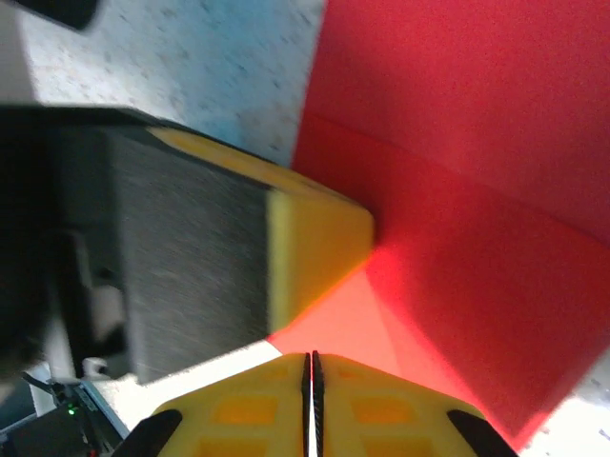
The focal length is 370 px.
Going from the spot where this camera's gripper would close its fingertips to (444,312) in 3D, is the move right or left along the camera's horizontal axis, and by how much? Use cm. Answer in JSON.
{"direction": "right", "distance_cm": 3.7}

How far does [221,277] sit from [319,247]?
0.024m

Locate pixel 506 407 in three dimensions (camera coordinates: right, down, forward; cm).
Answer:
(5.3, 4.6, 9.8)

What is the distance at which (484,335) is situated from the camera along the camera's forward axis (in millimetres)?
97

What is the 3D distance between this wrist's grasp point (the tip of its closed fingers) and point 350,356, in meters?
0.041

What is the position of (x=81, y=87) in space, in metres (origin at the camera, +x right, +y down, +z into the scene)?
(-0.136, -0.088, 0.223)

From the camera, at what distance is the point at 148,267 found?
0.078 meters

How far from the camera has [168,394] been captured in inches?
9.73

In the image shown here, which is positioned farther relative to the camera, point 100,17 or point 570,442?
point 100,17

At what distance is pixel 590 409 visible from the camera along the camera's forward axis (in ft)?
0.279

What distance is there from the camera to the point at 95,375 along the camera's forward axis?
0.302 feet

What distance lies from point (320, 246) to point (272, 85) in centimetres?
6.5

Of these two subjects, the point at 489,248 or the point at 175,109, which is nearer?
the point at 489,248

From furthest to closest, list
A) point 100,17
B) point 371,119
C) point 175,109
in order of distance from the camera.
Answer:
point 100,17 → point 175,109 → point 371,119

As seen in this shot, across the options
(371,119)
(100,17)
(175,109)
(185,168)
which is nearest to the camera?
(185,168)

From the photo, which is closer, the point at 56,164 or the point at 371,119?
the point at 56,164

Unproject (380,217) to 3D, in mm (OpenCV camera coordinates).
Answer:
(22, -4, 109)

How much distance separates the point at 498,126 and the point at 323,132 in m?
0.050

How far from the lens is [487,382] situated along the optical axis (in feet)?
0.327

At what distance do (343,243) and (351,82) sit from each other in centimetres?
4.6

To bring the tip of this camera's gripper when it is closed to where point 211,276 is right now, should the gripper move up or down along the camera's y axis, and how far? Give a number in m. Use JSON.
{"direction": "up", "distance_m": 0.025}

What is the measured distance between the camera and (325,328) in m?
0.135

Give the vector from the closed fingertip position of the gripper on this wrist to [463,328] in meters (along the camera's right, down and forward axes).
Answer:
(0.041, -0.008, 0.007)

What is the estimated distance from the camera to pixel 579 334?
83 millimetres

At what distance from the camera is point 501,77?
3.19 inches

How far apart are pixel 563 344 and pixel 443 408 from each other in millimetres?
43

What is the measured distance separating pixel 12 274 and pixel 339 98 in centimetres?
9.0
